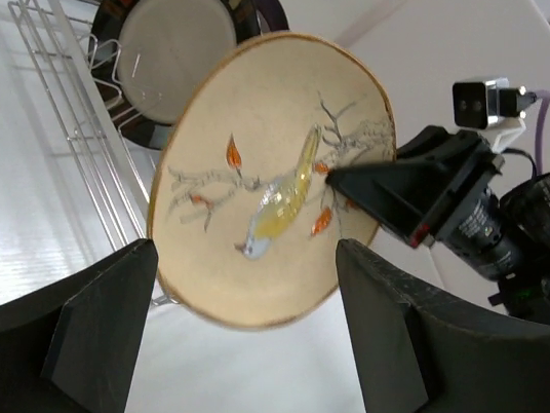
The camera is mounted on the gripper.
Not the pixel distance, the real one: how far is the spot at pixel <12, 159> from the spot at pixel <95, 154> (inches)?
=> 3.6
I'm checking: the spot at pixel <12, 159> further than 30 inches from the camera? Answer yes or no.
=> No.
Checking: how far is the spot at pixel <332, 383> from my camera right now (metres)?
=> 0.641
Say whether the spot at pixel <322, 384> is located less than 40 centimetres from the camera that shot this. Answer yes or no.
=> No.
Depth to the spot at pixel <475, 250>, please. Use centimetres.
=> 34.3
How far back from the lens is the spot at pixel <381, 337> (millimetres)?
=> 98
